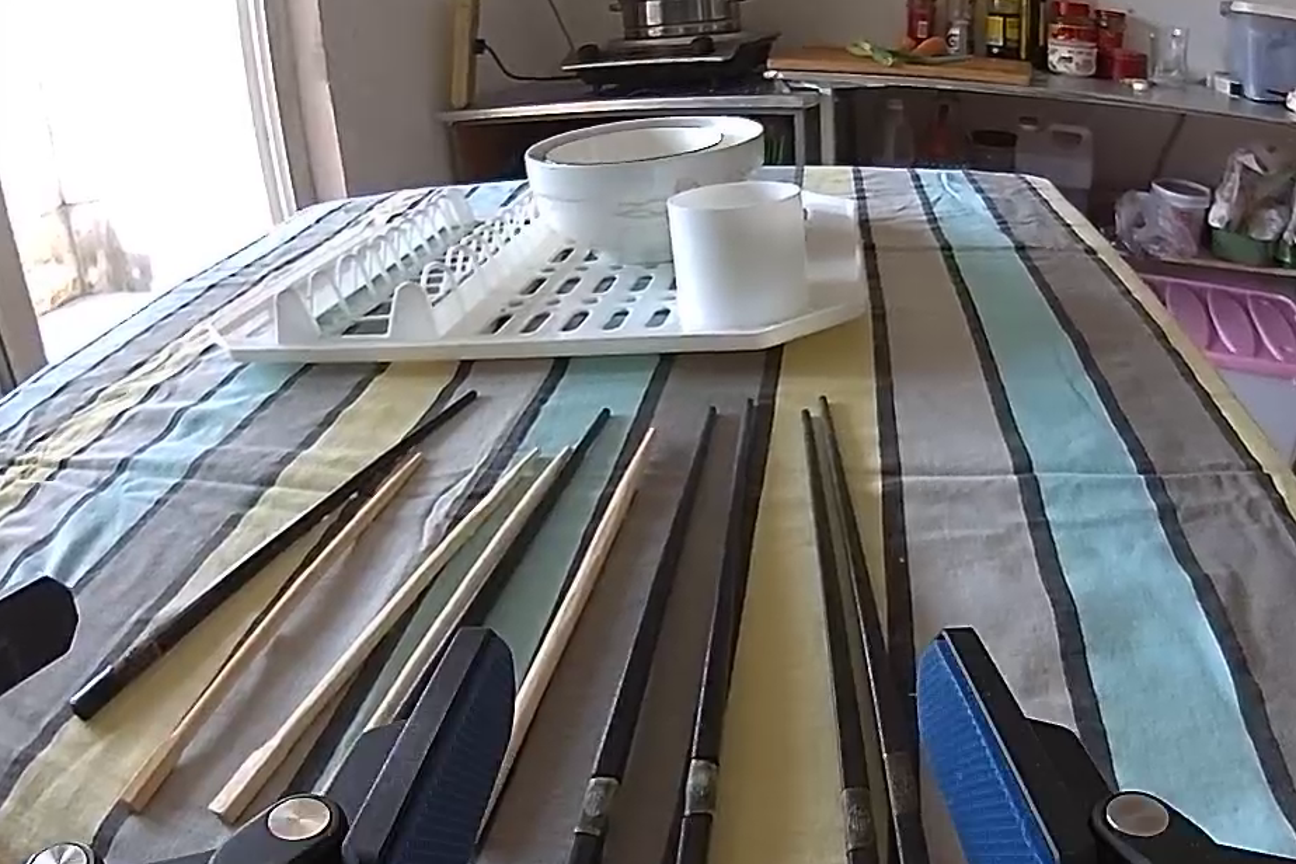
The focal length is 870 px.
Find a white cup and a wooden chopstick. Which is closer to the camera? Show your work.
White cup: at (742, 239), depth: about 40.2 cm
Wooden chopstick: at (306, 720), depth: about 21.7 cm
Comparison: 21.7 < 40.2
Closer: wooden chopstick
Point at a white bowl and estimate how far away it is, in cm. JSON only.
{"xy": [602, 183], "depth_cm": 48.5}
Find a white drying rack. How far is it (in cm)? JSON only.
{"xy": [462, 309], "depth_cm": 47.7}
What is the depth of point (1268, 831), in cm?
16.4
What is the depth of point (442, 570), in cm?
28.2
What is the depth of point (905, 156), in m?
1.638
